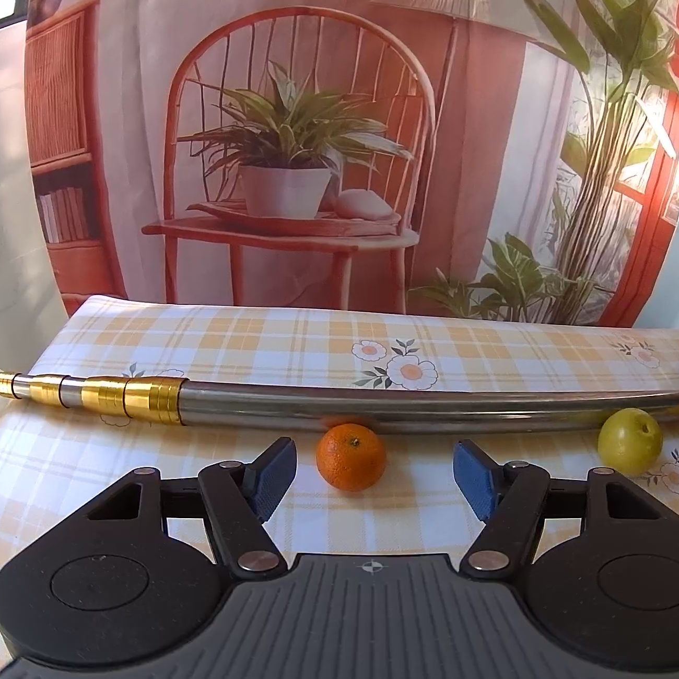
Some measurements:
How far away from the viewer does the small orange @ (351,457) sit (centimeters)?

The depth is 19.6 centimeters.

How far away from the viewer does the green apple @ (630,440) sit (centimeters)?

The depth is 20.7 centimeters.

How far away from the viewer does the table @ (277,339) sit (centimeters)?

The depth is 31.0 centimeters.

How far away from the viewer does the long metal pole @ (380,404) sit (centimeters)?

The depth is 23.1 centimeters.

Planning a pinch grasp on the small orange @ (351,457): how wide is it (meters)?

The small orange @ (351,457): about 0.038 meters.

